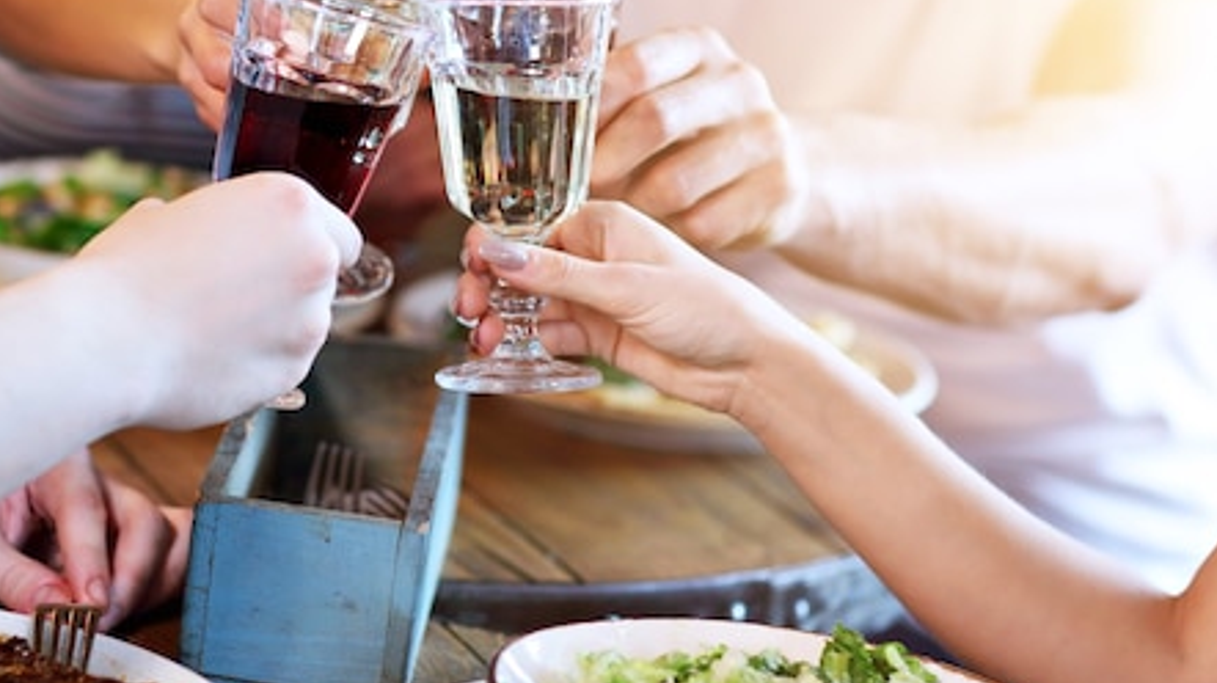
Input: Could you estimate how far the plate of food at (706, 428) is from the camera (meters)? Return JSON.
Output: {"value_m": 1.60}
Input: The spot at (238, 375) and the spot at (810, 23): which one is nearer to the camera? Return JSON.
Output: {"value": "spot at (238, 375)"}
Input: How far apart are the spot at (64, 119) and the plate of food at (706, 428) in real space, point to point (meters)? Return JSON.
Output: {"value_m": 0.59}
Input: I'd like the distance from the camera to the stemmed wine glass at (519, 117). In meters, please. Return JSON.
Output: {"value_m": 1.22}
